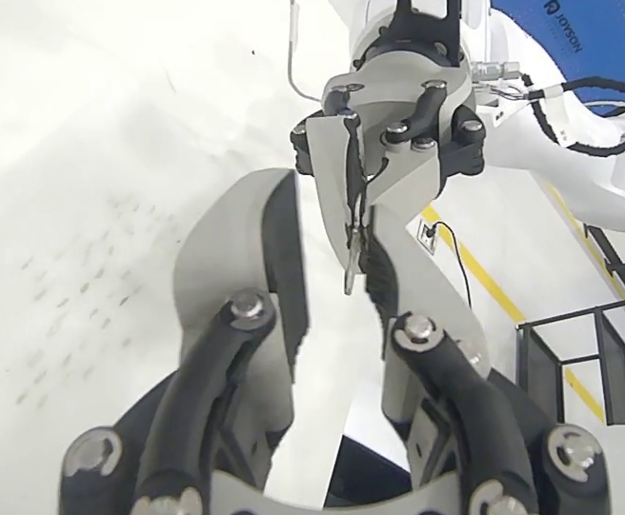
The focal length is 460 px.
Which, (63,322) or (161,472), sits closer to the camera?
(161,472)

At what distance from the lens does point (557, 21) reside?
265.4cm

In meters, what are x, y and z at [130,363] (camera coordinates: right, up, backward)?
(-0.113, -0.065, -0.296)

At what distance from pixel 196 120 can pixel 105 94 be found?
7.7 cm

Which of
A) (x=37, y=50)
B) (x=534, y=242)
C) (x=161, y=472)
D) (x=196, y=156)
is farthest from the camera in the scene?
(x=534, y=242)

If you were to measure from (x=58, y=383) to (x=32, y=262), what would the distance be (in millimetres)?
70

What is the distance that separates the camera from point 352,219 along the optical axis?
16.0 centimetres

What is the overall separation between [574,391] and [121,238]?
10.138 ft

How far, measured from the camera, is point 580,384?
2.82 metres

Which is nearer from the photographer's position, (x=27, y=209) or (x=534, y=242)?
(x=27, y=209)

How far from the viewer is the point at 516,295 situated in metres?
2.54

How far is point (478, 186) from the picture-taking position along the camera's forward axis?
262.5 cm

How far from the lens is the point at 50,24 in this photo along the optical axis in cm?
31.5

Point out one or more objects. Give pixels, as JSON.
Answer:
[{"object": "key", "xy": [353, 258]}]

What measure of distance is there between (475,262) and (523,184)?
130.6 centimetres

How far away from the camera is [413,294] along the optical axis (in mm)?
99

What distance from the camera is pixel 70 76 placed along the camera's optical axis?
31.6 centimetres

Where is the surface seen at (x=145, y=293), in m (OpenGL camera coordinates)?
(-0.111, -0.024, -0.314)
